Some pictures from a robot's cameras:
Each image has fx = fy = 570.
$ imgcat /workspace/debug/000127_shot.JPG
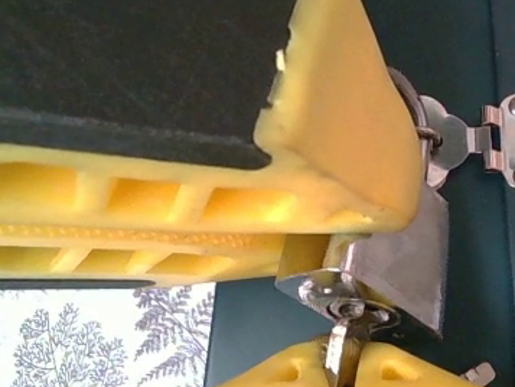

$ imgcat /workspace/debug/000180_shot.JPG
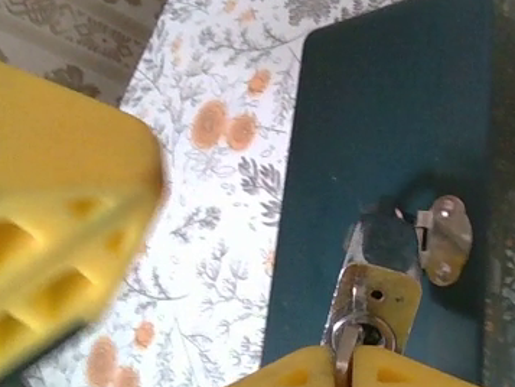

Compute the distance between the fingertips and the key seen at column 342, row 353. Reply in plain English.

Roughly 0.3 inches.

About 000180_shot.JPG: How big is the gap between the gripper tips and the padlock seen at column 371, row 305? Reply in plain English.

Roughly 0.7 inches.

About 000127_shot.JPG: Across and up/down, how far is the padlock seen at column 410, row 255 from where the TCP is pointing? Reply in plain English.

Roughly 0.4 inches right and 0.7 inches up.

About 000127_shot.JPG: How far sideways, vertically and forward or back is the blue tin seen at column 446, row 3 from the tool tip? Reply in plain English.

1.1 inches right, 1.8 inches up and 3.1 inches forward to reach the blue tin seen at column 446, row 3.

